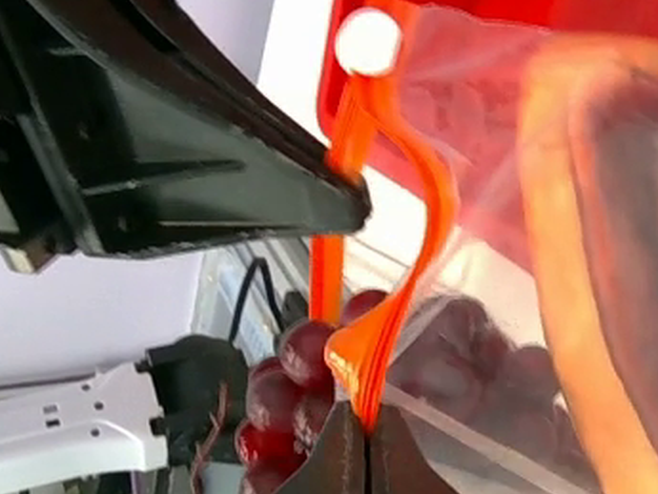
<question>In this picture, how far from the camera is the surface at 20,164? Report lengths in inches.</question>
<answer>8.8 in.</answer>
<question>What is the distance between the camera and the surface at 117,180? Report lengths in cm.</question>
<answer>22.2 cm.</answer>
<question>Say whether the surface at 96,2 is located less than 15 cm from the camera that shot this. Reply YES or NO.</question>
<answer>NO.</answer>
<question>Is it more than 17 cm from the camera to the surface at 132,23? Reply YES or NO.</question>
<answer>YES.</answer>
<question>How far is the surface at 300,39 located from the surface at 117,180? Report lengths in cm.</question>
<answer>44.3 cm.</answer>
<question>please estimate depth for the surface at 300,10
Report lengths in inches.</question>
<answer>25.0 in.</answer>
